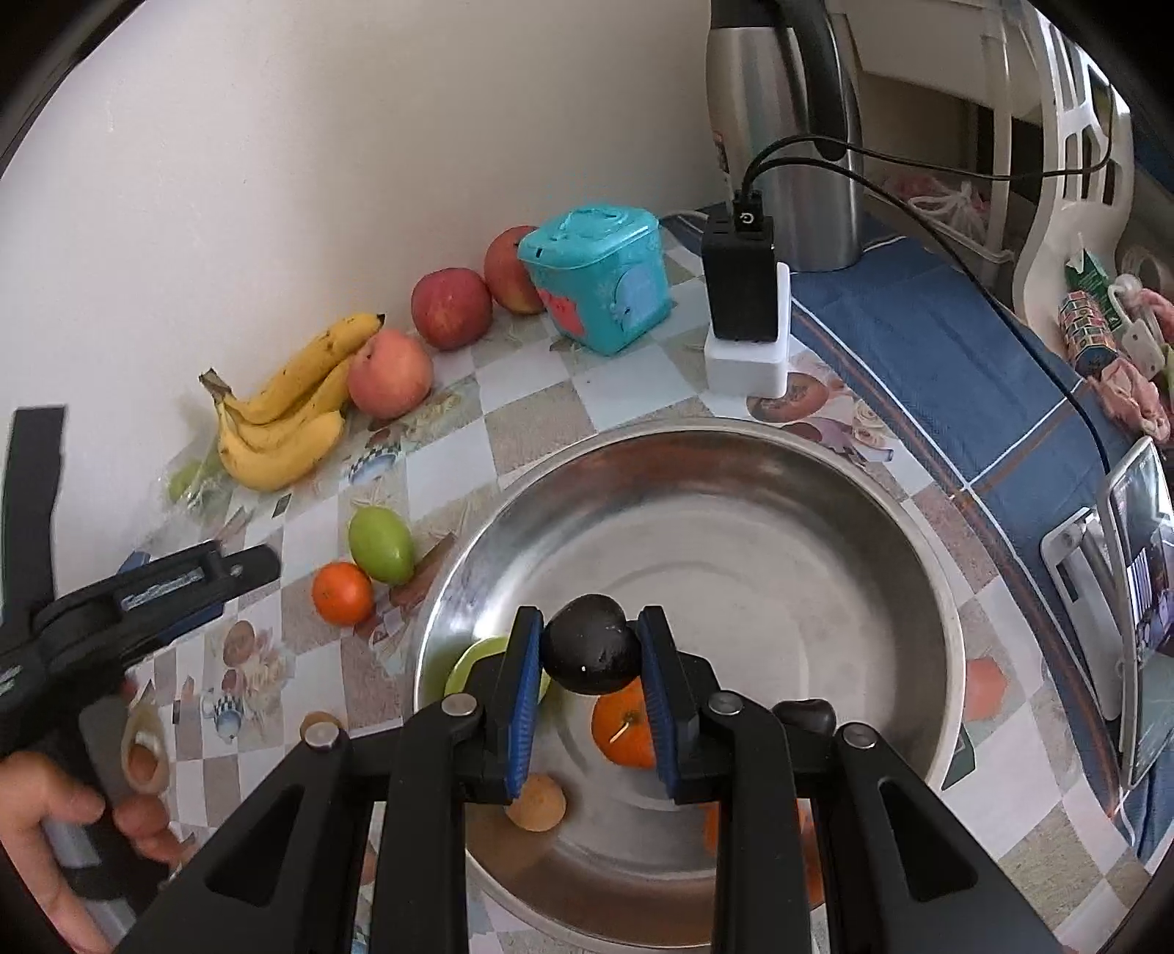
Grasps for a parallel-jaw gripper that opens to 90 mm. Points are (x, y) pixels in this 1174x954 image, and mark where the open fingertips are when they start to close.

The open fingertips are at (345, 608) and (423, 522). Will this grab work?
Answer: No

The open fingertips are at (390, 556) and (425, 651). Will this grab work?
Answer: No

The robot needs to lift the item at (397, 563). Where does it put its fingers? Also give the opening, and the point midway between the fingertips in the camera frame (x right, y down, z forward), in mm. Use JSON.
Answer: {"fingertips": [[349, 556], [371, 645]], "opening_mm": 72, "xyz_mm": [-141, 58, 252]}

